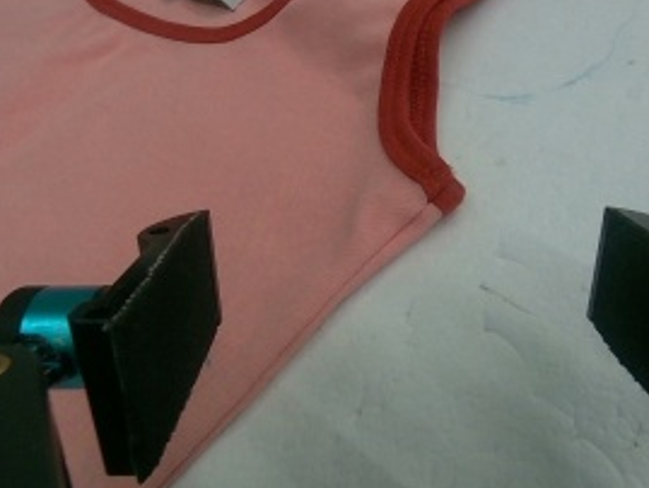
What distance separates the spot at [433, 366] from the spot at [63, 327], in centimetres?
7.9 centimeters
Distance between the spot at [37, 465] and the spot at [324, 271] please
[centimetres]
9.7 centimeters
Depth estimate for the spot at [223, 8], please. [centimetres]
23.4 centimeters
What depth does the camera see the spot at [63, 327] at, in centimetres?
7.3 centimeters
For this image, determine the depth of the spot at [37, 465]. [centimetres]
4.8 centimeters
how far is the spot at [126, 204] from the spot at [317, 409] in real life
[centimetres]
9.3 centimeters
